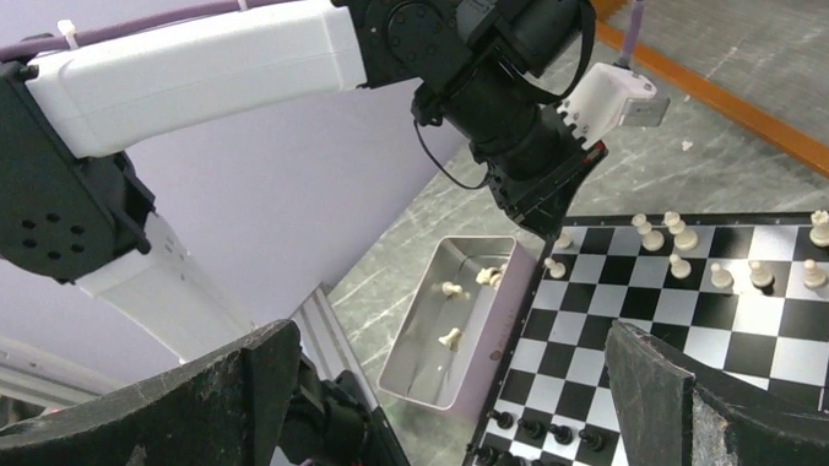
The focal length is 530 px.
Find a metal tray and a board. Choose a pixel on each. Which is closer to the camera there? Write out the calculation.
Metal tray: pixel (438, 378), depth ≈ 58.1 cm
Board: pixel (767, 335), depth ≈ 38.7 cm
Comparison: 38.7 < 58.1
Closer: board
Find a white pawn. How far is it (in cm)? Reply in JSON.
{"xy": [681, 265], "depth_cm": 45.2}
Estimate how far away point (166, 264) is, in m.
0.377
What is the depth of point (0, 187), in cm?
29.7
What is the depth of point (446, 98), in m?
0.373
